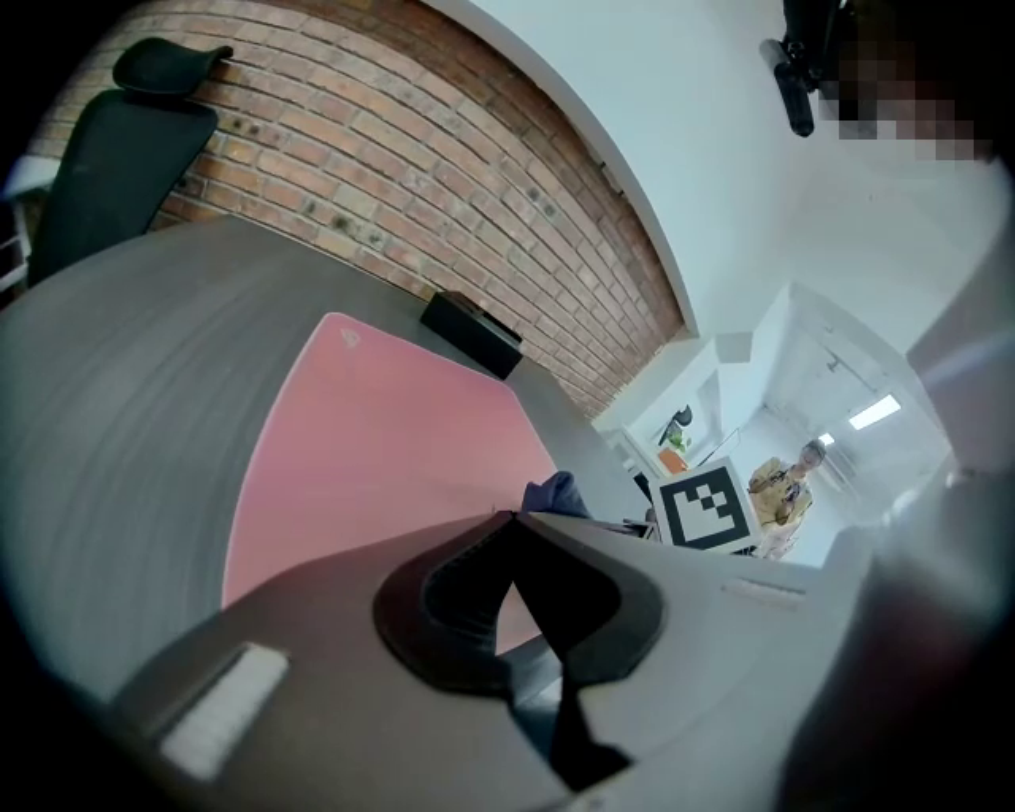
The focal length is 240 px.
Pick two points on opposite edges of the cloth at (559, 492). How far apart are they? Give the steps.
Real size ≈ 6.1 cm
Opposite edges: (526, 489), (581, 495)
Apparent size = √((581 − 526)² + (495 − 489)²) = 55 px
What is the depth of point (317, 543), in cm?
12.0
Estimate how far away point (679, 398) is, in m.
1.386
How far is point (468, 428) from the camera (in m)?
0.339
